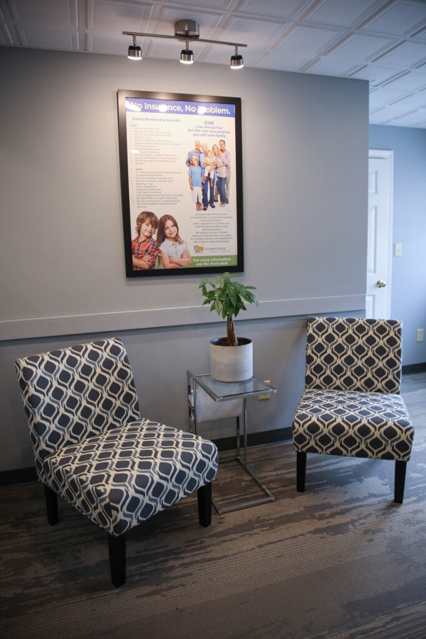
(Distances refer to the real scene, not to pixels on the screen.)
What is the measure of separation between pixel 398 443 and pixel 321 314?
1.06m

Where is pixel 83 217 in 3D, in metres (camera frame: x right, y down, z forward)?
(-0.72, -0.56, 2.42)

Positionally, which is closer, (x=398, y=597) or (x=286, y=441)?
(x=398, y=597)

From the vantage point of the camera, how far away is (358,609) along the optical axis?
160 cm

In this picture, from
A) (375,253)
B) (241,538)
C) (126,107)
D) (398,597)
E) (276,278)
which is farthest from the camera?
(375,253)

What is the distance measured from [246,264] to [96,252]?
91cm

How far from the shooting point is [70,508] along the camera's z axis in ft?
7.50

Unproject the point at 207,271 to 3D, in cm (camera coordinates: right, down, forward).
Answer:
(-3, -29, 266)

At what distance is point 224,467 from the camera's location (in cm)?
267

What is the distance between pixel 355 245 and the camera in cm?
300

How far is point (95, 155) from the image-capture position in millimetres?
2406

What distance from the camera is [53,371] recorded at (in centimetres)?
208

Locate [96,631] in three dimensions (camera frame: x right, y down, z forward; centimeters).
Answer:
(-41, 110, 154)

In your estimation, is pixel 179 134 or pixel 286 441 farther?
pixel 286 441

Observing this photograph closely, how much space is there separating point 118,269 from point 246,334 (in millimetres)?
894

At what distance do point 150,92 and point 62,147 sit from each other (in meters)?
0.57

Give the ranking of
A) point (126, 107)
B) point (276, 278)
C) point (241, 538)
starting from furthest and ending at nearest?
point (276, 278), point (126, 107), point (241, 538)

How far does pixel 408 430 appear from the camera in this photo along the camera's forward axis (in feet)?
7.00

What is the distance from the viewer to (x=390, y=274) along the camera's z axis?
164 inches

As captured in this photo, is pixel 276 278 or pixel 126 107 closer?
pixel 126 107

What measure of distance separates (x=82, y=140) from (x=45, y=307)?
36.6 inches

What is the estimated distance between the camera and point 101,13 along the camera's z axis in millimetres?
1932

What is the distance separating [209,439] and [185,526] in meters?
0.74
